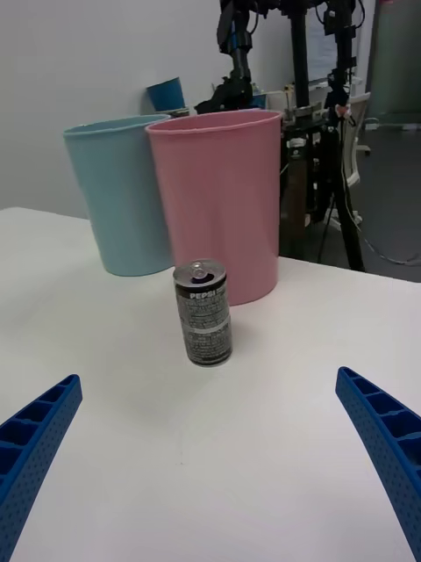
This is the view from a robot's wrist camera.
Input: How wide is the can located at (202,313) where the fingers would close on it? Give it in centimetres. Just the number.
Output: 5.0
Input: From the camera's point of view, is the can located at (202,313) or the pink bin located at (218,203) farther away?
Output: pink bin
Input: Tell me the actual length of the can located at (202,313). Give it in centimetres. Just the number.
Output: 11.2
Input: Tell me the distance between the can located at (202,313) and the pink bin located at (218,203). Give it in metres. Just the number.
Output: 0.132
